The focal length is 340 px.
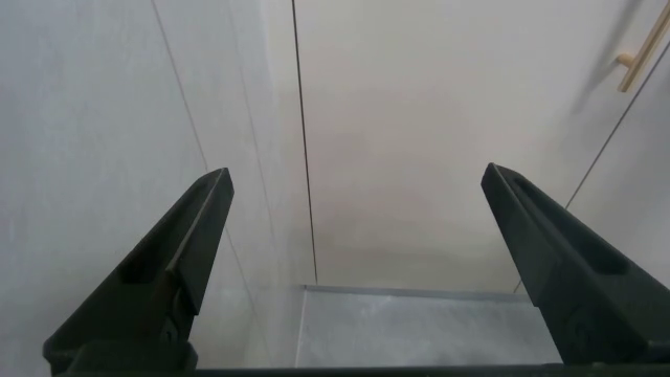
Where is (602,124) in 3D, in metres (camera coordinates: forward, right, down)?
(0.424, 0.334, -0.085)

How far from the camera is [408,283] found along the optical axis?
2.281 ft

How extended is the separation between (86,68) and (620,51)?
0.467 metres

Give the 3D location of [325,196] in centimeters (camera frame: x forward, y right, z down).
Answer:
(52.3, -1.4, 0.5)

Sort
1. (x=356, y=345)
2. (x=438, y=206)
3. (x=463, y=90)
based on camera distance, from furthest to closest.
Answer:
(x=356, y=345), (x=438, y=206), (x=463, y=90)

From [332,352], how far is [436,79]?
590 millimetres

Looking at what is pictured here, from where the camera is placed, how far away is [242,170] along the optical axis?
1.069ft

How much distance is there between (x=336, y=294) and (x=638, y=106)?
0.638 metres

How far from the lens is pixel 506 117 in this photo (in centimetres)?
41.1

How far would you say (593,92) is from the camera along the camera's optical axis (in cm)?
39.0

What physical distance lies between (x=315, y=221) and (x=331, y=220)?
1.03 inches

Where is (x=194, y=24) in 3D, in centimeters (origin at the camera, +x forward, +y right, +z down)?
(22.4, -9.2, -11.0)

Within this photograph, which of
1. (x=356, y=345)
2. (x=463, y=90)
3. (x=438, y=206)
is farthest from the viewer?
(x=356, y=345)

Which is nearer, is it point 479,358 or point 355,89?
point 355,89

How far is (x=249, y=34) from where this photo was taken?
0.321m

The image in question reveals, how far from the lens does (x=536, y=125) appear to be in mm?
421

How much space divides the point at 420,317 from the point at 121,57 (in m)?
0.768

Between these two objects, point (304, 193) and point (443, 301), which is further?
point (443, 301)

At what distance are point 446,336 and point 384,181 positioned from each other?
1.482 feet

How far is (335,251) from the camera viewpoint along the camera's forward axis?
0.630 metres

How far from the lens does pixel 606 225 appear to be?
21.80 inches

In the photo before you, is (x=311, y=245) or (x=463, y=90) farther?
(x=311, y=245)

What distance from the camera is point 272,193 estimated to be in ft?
1.437
